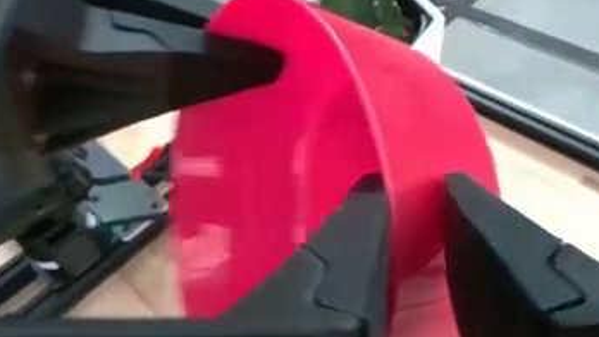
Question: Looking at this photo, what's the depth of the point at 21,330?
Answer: 3.8 centimetres

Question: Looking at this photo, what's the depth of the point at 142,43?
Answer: 15.1 centimetres

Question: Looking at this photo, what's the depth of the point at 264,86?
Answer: 18.2 centimetres

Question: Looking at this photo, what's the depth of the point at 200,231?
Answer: 19.2 centimetres

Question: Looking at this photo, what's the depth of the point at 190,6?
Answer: 16.7 centimetres

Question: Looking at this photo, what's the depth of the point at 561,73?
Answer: 190.7 centimetres

